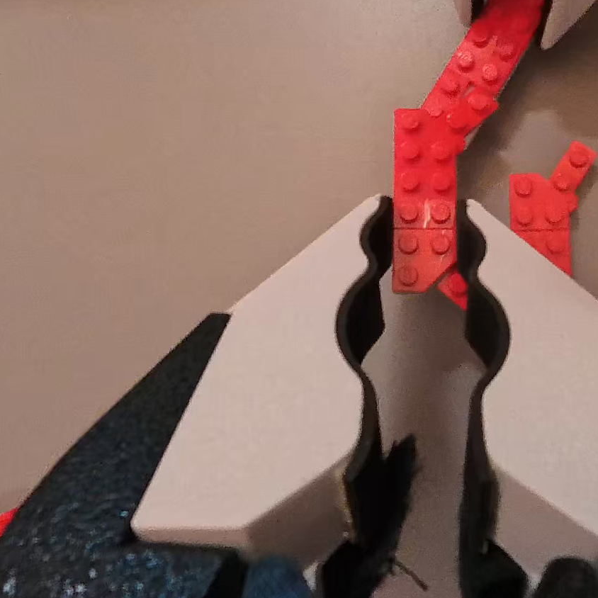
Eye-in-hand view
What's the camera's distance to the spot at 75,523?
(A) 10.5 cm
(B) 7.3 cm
B

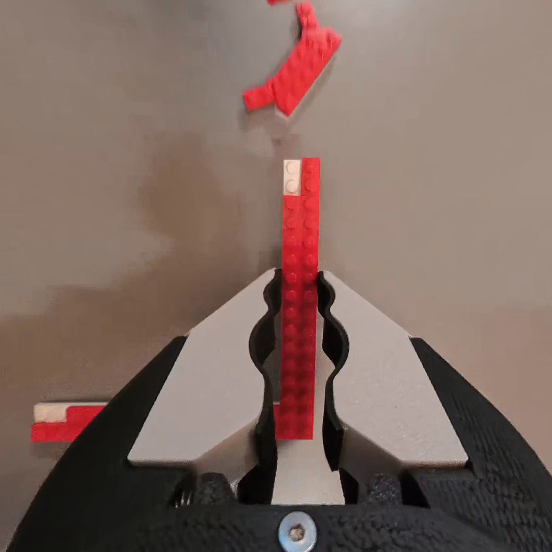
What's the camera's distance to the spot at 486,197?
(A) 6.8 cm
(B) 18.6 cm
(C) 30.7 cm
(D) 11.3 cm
B

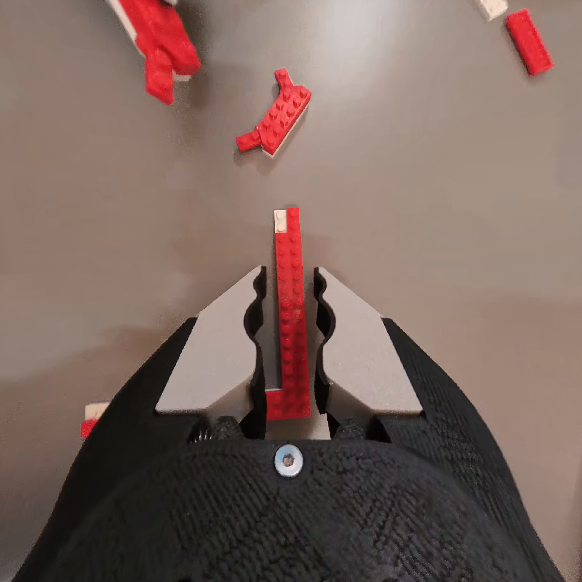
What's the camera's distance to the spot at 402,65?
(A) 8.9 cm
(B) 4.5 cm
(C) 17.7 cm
C

